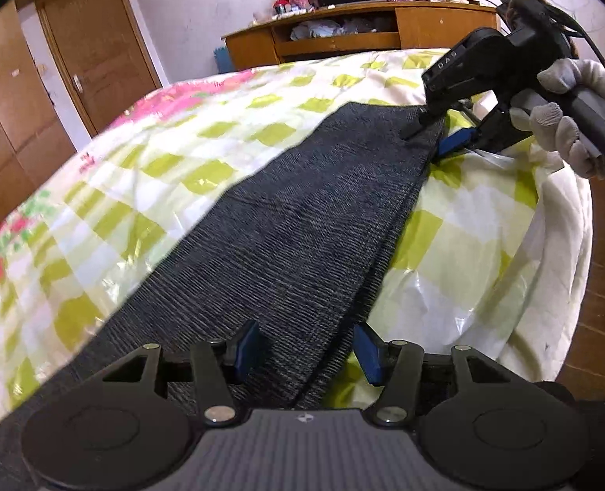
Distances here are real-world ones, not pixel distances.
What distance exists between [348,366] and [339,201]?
0.12m

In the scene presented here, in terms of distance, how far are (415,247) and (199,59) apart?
2599 millimetres

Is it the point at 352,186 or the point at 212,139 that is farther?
the point at 212,139

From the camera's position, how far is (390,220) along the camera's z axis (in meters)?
0.19

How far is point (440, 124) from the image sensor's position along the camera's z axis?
0.27 m

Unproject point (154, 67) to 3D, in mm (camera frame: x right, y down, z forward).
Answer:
(-1468, -1789, 2226)

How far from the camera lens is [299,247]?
194 mm

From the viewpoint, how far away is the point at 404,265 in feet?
0.58

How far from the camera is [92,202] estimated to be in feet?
1.21

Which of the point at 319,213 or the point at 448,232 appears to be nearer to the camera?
the point at 448,232

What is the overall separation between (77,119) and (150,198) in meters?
2.59

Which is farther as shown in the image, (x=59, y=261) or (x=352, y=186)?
(x=59, y=261)

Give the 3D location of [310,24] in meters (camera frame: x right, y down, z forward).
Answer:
(0.033, -0.980, 1.011)

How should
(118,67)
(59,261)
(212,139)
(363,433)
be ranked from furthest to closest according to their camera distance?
(118,67) > (212,139) > (59,261) > (363,433)

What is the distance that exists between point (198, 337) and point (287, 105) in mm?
398

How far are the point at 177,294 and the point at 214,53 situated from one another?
228.5cm

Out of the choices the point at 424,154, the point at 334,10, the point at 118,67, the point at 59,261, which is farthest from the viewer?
the point at 118,67

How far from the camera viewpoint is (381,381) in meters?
0.09

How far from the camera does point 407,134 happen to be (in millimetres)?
258

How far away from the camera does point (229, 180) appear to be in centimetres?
29.1

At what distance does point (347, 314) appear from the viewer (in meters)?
0.16

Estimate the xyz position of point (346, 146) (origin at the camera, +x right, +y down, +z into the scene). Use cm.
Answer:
(4.6, -10.3, 28.6)

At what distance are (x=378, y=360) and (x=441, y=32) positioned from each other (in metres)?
1.10
